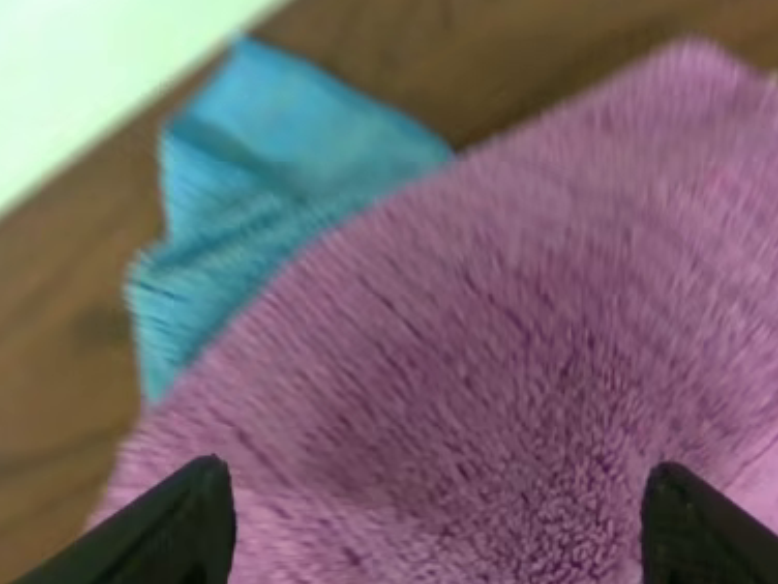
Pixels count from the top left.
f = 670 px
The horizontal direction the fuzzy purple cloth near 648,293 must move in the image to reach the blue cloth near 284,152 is left.
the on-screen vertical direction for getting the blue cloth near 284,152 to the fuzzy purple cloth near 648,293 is down
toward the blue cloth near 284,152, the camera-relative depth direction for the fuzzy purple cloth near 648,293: farther
